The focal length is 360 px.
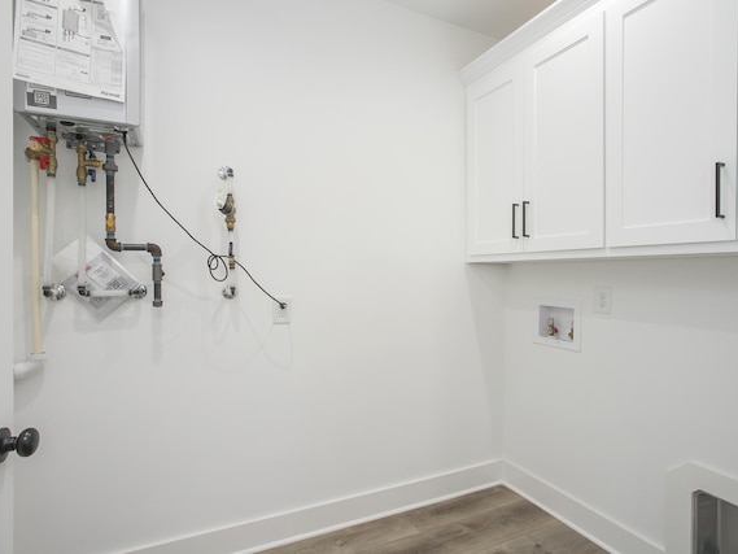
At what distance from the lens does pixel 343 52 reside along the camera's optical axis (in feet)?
6.15

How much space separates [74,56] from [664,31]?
204 centimetres

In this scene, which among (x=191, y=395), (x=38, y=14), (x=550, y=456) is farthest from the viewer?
(x=550, y=456)

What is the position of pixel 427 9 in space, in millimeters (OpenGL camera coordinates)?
(323, 1481, -2023)

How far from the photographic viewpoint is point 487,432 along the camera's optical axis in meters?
2.25

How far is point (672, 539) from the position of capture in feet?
4.82

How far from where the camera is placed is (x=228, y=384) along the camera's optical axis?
1665 millimetres

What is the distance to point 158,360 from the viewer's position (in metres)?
1.56

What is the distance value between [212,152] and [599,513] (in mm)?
2474

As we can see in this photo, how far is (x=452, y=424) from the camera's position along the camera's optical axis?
7.04 feet

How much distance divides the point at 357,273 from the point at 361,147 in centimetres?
66

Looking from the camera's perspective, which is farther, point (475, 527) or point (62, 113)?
point (475, 527)

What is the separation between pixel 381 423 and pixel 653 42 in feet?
6.54

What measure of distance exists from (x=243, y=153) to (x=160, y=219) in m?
0.47

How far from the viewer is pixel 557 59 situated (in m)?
1.64

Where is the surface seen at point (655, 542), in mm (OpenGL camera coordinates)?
(1205, -1118, -1541)

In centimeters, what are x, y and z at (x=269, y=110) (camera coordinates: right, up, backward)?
(-47, 79, -173)

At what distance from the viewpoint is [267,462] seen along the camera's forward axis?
1727mm

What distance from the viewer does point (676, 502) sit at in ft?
4.82

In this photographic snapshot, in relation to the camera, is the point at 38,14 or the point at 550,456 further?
the point at 550,456

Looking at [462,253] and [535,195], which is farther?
[462,253]

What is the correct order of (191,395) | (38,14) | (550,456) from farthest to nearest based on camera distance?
(550,456) > (191,395) > (38,14)

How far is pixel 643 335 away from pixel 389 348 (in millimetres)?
1170
